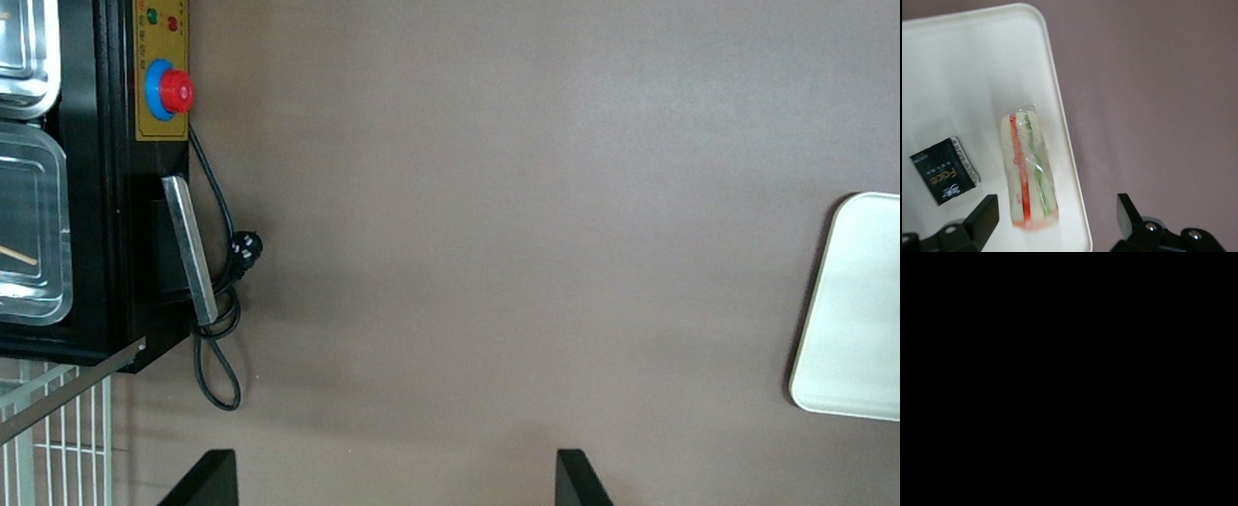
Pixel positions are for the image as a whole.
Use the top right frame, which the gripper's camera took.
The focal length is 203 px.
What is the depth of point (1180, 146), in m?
0.312
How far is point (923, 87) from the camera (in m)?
0.275
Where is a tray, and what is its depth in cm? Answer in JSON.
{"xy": [964, 68], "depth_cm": 27.9}
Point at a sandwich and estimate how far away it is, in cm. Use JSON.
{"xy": [1028, 171], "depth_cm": 21.0}
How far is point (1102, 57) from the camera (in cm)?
29.8
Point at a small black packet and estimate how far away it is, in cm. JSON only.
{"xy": [945, 171], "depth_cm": 25.1}
